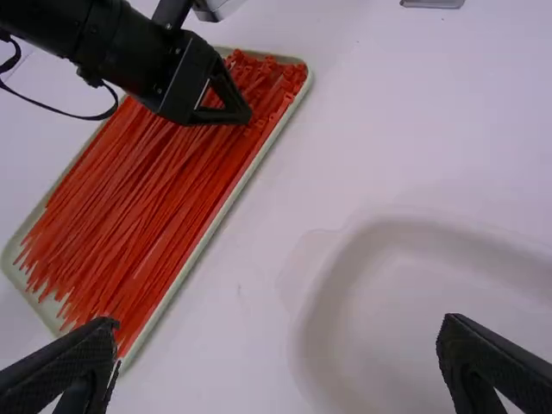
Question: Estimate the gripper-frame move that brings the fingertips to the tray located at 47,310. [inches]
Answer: 9.8 inches left, then 7.0 inches down, then 8.1 inches forward

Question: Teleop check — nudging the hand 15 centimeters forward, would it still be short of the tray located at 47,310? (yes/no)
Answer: yes

